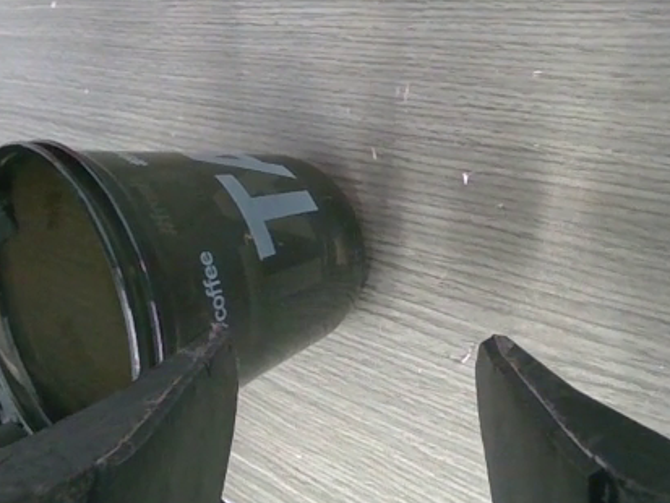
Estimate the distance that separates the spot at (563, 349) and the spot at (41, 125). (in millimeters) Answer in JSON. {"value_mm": 296}
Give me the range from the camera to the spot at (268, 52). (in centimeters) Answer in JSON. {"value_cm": 25.1}
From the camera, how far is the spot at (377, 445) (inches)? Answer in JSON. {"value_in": 10.0}
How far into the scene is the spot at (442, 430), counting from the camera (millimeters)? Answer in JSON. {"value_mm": 231}
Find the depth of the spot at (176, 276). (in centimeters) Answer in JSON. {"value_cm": 16.6}
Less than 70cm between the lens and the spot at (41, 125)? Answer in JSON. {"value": true}
